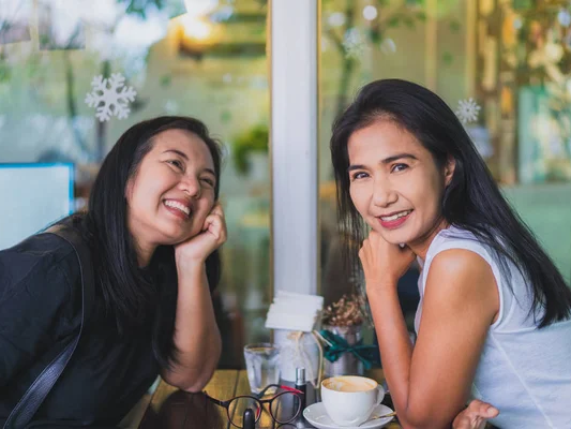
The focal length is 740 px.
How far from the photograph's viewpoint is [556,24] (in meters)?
2.26

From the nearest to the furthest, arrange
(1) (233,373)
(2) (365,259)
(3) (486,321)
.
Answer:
1. (3) (486,321)
2. (2) (365,259)
3. (1) (233,373)

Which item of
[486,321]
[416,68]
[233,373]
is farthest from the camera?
[416,68]

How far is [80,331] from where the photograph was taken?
1410mm

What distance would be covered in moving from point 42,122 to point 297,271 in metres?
0.83

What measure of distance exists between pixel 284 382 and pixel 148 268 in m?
0.40

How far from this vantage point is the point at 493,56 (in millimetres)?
2358

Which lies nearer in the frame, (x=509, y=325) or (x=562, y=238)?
(x=509, y=325)

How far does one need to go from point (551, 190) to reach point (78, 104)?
4.79ft

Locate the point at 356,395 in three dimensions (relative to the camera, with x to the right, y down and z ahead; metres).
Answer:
(0.13, 0.33, 1.35)

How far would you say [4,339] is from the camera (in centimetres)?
135

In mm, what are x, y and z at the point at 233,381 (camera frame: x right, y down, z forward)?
(-127, 403, 1784)

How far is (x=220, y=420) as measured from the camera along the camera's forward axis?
1481 millimetres

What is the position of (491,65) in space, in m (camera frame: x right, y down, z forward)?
(0.66, -0.48, 2.35)

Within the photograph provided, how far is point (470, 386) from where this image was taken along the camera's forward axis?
131 centimetres

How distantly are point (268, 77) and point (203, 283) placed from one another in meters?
0.63

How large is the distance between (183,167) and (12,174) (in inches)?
23.6

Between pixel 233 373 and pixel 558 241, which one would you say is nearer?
pixel 233 373

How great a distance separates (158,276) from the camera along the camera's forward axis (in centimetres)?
171

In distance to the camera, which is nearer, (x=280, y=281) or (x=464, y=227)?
(x=464, y=227)

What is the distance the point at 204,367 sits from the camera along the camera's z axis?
1.69 meters

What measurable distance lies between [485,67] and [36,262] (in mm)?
1560

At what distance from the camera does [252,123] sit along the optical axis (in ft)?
7.27
